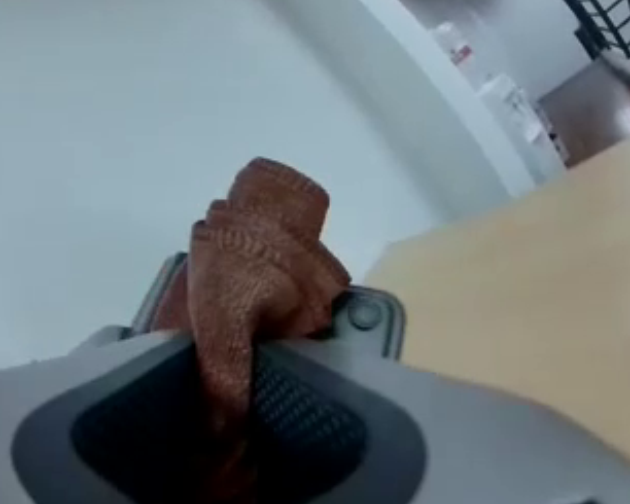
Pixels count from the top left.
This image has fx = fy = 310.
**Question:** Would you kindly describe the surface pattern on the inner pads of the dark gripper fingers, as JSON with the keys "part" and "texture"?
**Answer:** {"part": "gripper finger pads", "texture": "small raised bumps or ridges in a grid"}

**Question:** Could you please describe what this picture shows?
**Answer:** A gripper is holding a bunched piece of brown fabric above a pale surface, with a light wood-coloured surface to the right and some blurry clutter in the top right corner.

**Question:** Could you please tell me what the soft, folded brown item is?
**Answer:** A piece of cloth

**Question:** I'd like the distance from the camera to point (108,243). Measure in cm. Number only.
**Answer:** 52.3

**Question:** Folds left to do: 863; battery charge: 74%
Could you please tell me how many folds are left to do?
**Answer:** 863 folds

